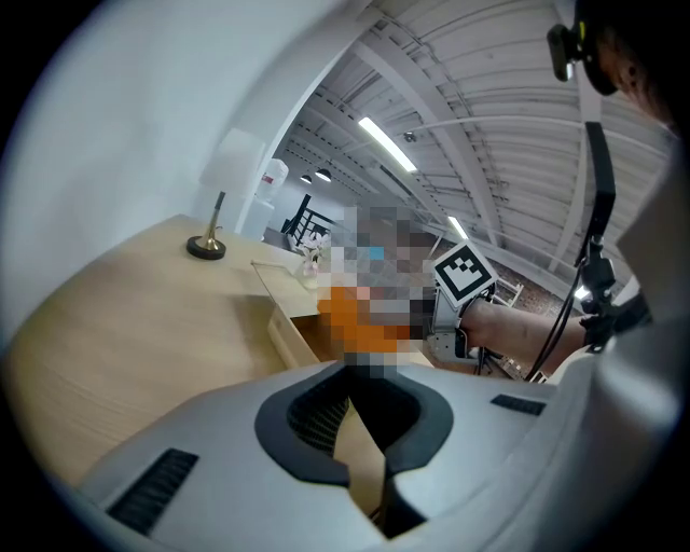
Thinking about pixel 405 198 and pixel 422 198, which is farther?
pixel 405 198

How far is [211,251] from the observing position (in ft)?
1.358

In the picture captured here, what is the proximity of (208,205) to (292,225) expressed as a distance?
10.947ft

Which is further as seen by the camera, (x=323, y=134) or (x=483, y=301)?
(x=323, y=134)

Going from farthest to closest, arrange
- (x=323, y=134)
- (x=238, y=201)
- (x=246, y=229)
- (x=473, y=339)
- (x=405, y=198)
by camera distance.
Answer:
(x=405, y=198), (x=323, y=134), (x=246, y=229), (x=238, y=201), (x=473, y=339)

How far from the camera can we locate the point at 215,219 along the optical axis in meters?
0.407

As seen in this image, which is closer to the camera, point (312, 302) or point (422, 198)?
point (312, 302)

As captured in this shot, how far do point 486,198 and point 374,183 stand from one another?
3.063 m

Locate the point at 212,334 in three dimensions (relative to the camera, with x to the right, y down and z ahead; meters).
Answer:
(-0.246, 0.108, 0.241)

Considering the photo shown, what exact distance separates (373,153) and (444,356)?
3814 millimetres

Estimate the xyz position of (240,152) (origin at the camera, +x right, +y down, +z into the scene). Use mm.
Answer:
(-283, -332, 328)

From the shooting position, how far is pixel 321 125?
112.02 inches

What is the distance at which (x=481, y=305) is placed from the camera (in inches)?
7.02

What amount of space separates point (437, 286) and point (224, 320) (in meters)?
0.385

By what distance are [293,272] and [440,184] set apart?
379.5cm

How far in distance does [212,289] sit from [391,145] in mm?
2320

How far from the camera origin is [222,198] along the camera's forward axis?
0.391m

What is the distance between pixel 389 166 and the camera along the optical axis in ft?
10.184

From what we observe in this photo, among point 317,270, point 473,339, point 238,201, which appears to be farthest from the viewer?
point 238,201

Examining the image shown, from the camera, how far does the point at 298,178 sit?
475.3cm

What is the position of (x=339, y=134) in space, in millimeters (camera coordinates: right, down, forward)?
(-165, -3181, 2956)

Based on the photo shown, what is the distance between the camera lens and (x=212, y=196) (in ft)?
2.491

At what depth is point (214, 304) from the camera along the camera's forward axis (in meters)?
0.298
